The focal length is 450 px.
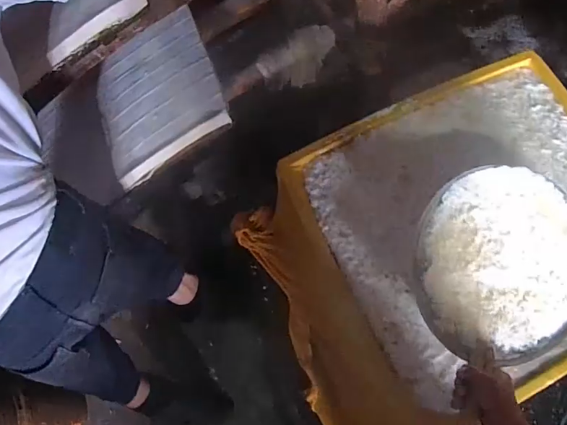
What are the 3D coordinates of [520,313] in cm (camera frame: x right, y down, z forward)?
(33.8, 14.7, 56.6)

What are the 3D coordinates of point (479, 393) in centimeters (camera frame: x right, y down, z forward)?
(24.2, 23.5, 49.8)

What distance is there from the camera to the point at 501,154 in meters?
0.710

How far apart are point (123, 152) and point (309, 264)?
0.493m

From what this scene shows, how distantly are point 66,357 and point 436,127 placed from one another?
752 mm

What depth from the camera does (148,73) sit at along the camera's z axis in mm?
994

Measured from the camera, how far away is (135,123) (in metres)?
0.956

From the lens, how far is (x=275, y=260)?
0.875 metres

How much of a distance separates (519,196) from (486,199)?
0.168 feet

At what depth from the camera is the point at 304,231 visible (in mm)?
790

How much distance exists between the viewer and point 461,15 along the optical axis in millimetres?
1437

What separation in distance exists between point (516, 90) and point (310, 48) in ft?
1.556

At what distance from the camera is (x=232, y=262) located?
1439 millimetres

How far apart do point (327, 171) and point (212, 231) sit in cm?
76.0

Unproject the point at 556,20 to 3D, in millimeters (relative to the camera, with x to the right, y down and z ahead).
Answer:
(973, -771, 1355)

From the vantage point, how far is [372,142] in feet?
2.566

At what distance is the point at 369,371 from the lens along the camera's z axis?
68.6cm
